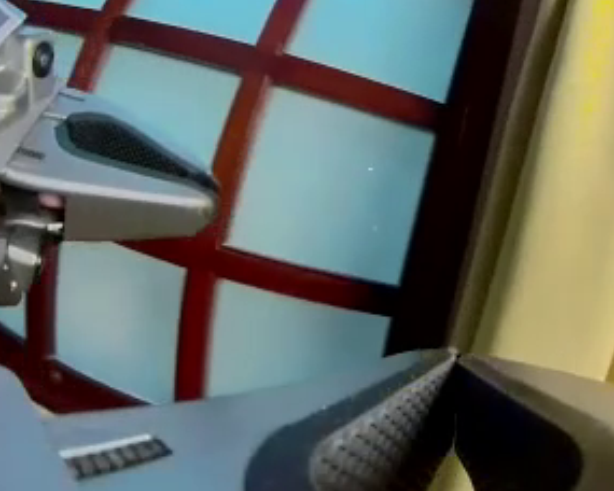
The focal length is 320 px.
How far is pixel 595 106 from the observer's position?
192 millimetres

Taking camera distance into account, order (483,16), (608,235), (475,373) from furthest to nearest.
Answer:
(483,16) → (608,235) → (475,373)

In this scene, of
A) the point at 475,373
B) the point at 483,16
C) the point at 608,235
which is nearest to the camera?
the point at 475,373

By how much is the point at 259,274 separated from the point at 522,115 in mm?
375

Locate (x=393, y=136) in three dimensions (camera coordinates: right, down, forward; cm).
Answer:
(11.0, -14.7, 41.9)

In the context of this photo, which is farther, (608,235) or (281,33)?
(281,33)

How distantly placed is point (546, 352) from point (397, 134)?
328mm

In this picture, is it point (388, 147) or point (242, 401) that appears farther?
point (388, 147)

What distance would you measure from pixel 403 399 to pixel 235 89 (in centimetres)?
45.4

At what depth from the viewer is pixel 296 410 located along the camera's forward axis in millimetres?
82

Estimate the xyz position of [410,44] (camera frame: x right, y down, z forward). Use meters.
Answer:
(0.127, -0.288, 0.397)

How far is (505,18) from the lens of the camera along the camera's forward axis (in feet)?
1.183

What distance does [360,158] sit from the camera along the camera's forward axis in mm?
430

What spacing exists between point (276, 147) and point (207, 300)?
0.224 m

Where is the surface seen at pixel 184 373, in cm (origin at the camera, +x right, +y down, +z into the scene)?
(-18.4, 18.2, 50.3)

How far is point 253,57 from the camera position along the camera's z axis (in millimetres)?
432

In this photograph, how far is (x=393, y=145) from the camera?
42.1 centimetres

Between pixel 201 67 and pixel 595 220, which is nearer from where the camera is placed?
pixel 595 220

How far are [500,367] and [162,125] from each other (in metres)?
0.501

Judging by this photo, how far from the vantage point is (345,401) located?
0.083 m

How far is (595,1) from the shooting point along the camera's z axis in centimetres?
17.4

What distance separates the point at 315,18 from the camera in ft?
1.350

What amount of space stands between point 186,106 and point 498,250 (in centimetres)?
44.0
